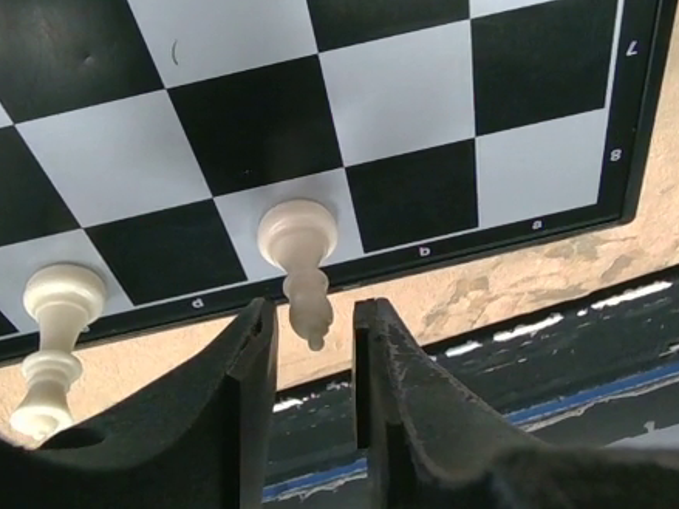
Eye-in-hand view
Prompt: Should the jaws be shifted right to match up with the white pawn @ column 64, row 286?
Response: no

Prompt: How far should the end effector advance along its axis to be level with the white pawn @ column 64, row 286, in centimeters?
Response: Looks like 1.1 centimeters.

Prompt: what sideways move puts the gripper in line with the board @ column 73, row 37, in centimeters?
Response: Roughly 4.5 centimeters left.

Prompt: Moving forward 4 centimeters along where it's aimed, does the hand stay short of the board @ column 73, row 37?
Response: no

